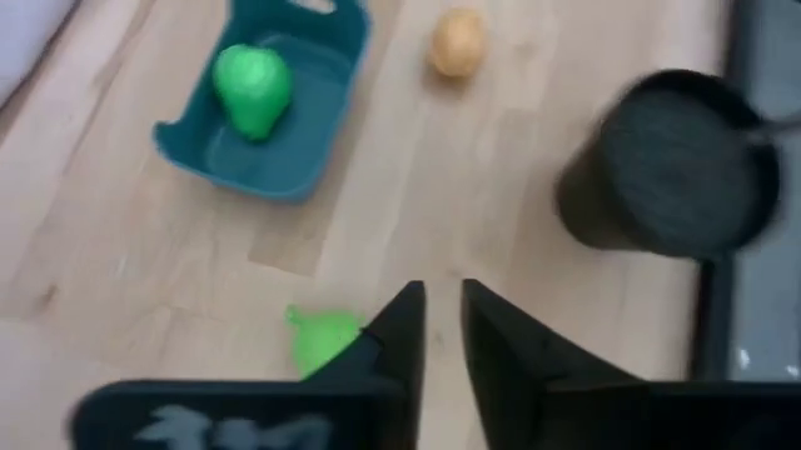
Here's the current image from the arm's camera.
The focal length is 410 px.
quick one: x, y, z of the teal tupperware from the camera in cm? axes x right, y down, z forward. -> -9.5, -4.3, 30.1
